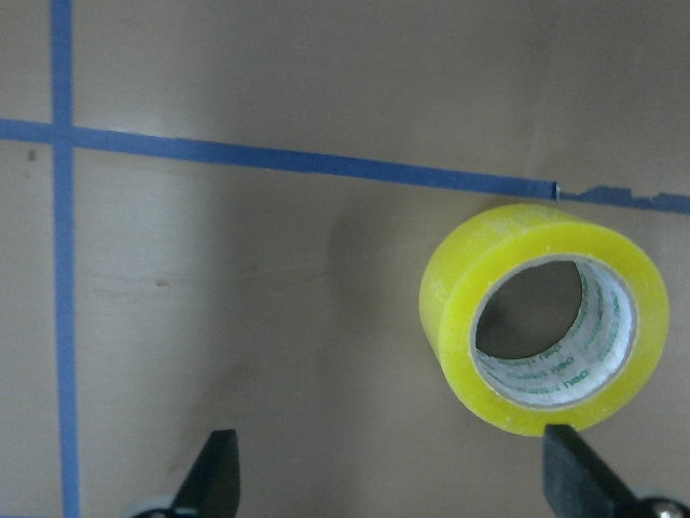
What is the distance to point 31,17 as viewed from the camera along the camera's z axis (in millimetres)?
234

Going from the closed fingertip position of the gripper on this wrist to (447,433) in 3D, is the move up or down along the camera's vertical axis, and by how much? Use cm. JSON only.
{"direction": "down", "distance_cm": 4.9}

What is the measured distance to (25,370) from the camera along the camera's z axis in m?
0.282

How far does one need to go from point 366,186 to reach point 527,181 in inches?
3.40

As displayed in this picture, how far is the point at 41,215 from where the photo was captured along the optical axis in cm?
25.9

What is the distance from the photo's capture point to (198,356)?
285mm

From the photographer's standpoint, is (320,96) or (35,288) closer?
(320,96)

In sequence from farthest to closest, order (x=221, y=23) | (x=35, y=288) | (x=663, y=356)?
(x=663, y=356) → (x=35, y=288) → (x=221, y=23)

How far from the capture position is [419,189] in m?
0.264

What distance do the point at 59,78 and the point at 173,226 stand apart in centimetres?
8.8

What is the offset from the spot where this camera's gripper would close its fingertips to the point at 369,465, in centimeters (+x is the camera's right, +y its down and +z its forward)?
(0.0, 7.1, 15.0)

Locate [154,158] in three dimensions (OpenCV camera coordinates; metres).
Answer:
(-0.099, -0.051, 0.253)

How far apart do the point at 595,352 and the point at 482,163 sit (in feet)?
0.385

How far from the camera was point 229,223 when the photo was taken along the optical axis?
0.264 metres

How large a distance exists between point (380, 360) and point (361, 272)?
0.182ft

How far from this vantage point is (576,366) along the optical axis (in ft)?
0.888

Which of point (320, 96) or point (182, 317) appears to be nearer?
point (320, 96)

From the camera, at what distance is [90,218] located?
260 millimetres

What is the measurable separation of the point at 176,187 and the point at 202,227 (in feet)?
0.079

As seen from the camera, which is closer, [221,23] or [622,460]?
[221,23]

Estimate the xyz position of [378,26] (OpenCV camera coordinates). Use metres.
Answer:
(0.014, -0.112, 0.241)

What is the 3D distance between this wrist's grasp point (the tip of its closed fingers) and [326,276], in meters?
0.127

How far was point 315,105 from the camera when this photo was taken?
0.819 feet

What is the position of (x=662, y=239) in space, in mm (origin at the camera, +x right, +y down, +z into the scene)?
(175, -11, 278)

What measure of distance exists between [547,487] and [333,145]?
0.587ft

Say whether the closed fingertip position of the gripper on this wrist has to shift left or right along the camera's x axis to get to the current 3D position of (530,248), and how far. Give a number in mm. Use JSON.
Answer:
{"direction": "right", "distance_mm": 69}

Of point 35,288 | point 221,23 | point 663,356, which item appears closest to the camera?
point 221,23
